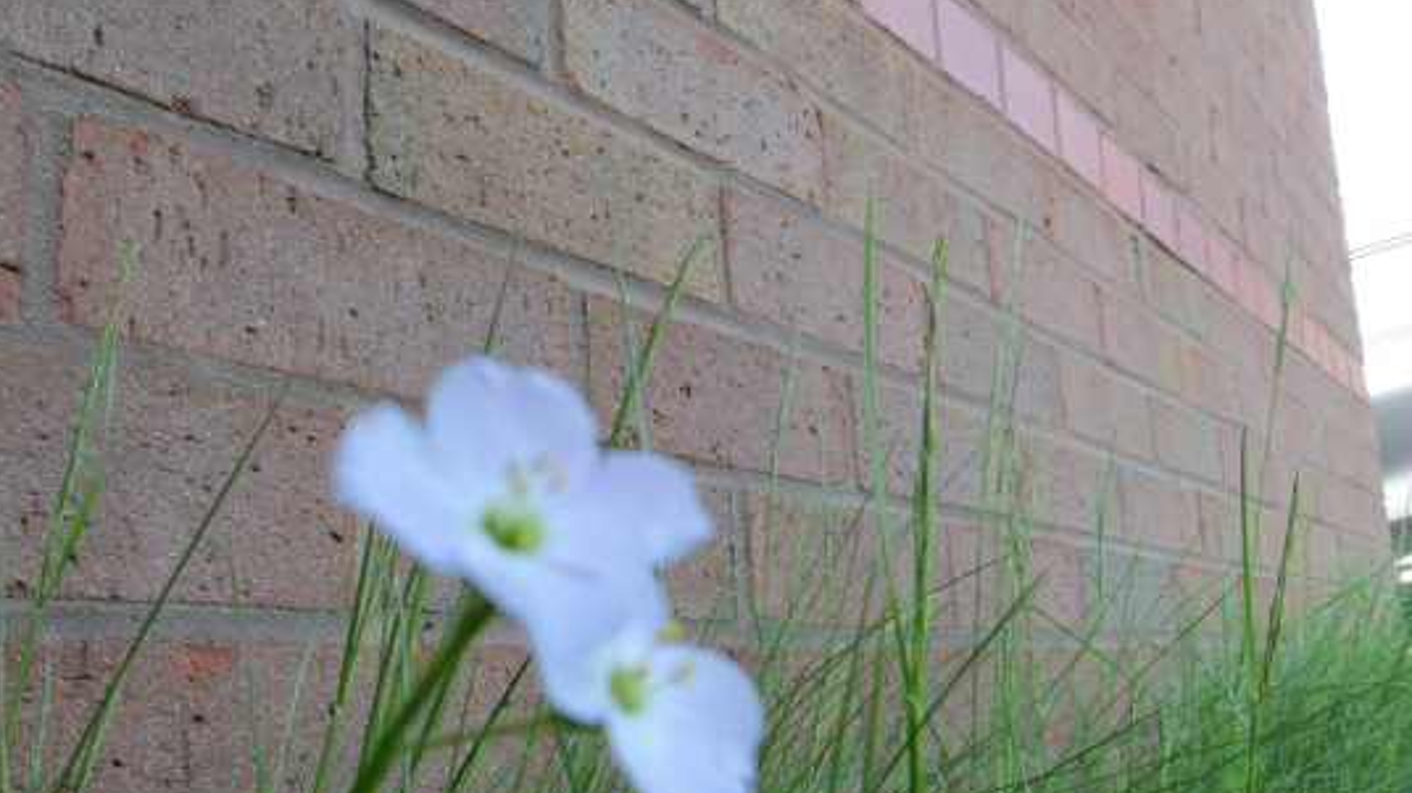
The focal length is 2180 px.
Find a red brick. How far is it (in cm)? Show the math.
Position in the image: (285, 275)
Edge pixels: (64, 212), (580, 359)
Apparent size = √((580 - 64)² + (359 - 212)²) = 537 px
Real size ≈ 20.9 cm
Depth = focal length · real size / apparent size = 2180 · 20.9 / 537 = 84.8 cm
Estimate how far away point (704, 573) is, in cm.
106.5
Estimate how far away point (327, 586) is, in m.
0.862
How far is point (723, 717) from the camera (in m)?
0.386
